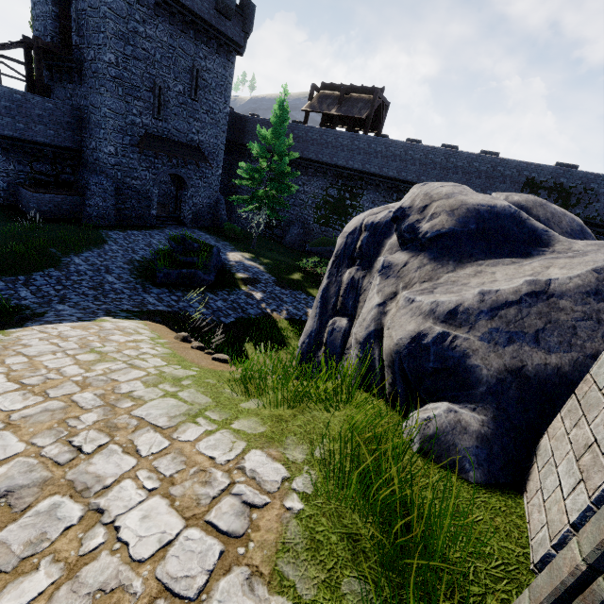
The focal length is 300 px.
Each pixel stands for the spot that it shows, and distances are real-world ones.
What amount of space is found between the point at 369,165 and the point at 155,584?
26.4 meters

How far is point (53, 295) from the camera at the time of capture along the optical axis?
33.5 feet

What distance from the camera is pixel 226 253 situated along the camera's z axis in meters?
20.8

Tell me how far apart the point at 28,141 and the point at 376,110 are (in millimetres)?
25024

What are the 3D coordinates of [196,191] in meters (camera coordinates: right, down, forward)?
(-9.06, -9.55, 26.02)

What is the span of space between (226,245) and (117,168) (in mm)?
8547

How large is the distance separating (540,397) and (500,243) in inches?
84.5

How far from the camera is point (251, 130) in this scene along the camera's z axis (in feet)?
96.1

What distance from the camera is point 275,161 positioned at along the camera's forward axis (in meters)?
29.2

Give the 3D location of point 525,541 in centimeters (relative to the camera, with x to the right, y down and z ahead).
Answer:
(140, 150, 189)

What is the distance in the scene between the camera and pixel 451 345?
2.77 m

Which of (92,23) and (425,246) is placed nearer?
(425,246)

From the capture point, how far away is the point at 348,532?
1.75 meters

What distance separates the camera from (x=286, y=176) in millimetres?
20672

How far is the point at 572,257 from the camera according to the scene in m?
3.46

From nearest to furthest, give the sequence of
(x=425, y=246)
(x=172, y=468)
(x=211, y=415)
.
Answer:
(x=172, y=468)
(x=211, y=415)
(x=425, y=246)

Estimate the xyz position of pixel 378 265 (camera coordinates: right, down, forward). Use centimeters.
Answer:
(103, -49, 406)

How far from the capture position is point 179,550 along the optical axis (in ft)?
5.08

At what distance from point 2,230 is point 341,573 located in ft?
68.9

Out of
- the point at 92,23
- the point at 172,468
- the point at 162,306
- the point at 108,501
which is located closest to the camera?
the point at 108,501

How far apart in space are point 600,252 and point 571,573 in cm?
371

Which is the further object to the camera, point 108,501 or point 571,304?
point 571,304

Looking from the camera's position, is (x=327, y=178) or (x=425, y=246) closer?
(x=425, y=246)
